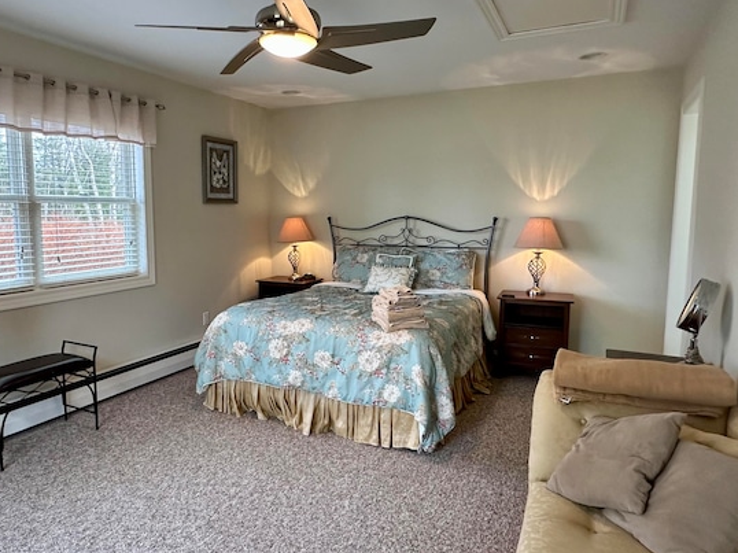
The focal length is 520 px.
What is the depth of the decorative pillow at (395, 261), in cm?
478.1
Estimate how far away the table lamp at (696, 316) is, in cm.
233.0
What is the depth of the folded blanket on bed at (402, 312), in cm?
322.3
